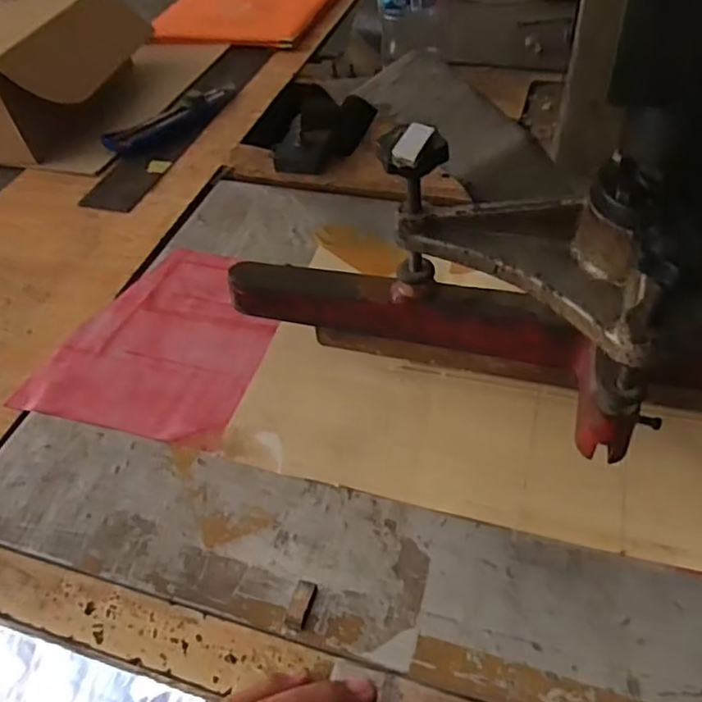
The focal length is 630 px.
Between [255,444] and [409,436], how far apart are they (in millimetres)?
102

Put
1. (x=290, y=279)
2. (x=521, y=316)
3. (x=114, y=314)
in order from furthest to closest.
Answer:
(x=114, y=314)
(x=290, y=279)
(x=521, y=316)

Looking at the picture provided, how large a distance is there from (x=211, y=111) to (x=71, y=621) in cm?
58.5

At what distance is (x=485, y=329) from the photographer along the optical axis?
15.24 inches

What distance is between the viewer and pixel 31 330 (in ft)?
1.694

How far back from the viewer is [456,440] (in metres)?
0.410

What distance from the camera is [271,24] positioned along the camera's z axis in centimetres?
88.8

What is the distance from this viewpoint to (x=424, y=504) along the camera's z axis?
0.381 meters

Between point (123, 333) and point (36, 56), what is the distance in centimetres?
39.5

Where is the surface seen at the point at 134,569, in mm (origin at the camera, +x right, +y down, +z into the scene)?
(-126, 127, 367)

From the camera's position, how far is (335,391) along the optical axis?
0.445 meters

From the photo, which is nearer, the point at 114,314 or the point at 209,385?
the point at 209,385

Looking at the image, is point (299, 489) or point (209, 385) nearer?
point (299, 489)

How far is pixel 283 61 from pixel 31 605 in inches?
28.21

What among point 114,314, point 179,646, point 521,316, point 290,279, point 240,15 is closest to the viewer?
point 179,646

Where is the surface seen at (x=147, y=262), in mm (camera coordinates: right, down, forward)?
(-182, -79, 564)

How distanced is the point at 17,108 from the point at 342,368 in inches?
19.70

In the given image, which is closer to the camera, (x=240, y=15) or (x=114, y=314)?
(x=114, y=314)

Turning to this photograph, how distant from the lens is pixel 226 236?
0.584m

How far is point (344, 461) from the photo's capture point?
15.97 inches

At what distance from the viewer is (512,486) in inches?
15.19

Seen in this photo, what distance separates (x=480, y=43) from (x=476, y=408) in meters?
0.596

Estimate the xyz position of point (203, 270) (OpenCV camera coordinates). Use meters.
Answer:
(-0.129, -0.071, 0.554)
